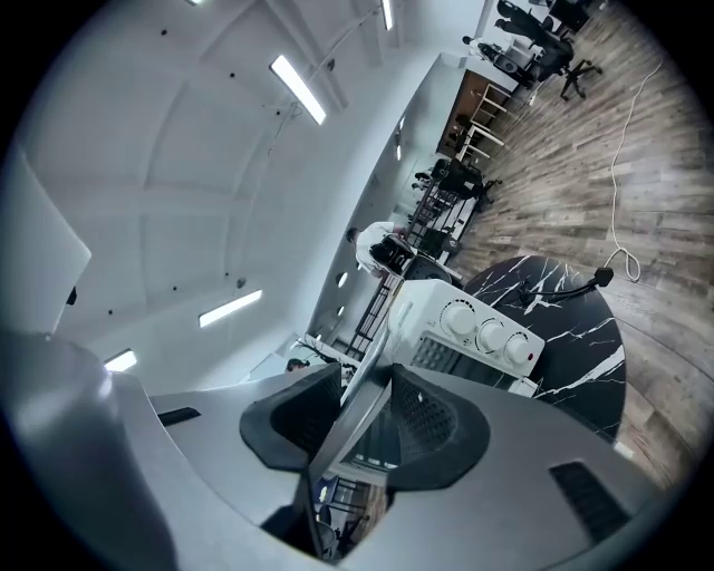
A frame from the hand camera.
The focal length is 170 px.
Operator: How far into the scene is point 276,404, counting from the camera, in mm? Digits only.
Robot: 57
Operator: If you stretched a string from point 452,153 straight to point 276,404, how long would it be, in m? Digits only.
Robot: 5.480
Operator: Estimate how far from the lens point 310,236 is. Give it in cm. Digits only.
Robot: 339.4
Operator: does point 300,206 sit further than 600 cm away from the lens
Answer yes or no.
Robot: No.
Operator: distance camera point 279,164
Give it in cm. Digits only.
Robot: 247.8
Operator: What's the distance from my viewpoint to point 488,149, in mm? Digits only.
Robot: 2941
